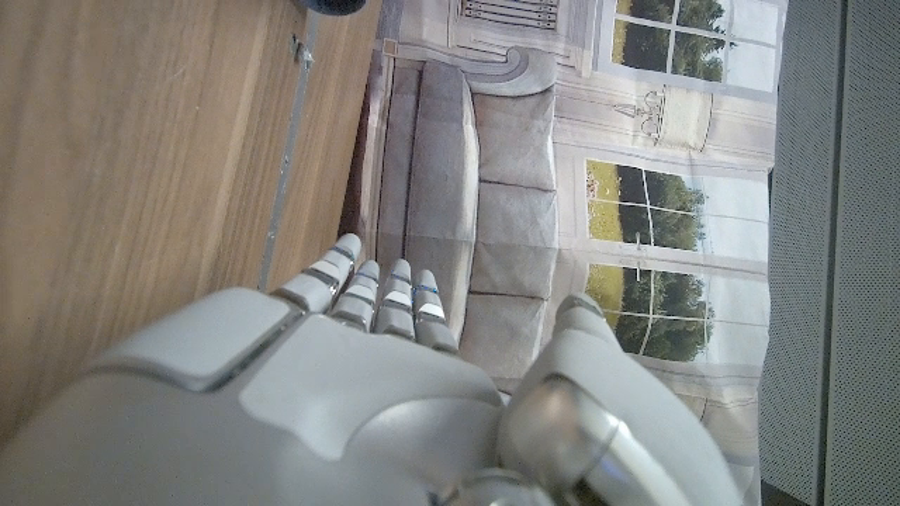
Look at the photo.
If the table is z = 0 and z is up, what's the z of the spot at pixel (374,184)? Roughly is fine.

About 5 centimetres.

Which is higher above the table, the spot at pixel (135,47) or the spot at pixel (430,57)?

The spot at pixel (430,57).

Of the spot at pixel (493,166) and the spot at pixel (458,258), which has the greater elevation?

The spot at pixel (493,166).

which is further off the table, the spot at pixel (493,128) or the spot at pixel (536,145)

The spot at pixel (536,145).

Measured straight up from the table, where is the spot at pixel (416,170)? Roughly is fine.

About 11 centimetres.

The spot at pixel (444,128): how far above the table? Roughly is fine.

About 15 centimetres.

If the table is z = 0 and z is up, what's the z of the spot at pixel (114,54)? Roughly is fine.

About 0 centimetres.

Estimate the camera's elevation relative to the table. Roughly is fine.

About 13 centimetres.

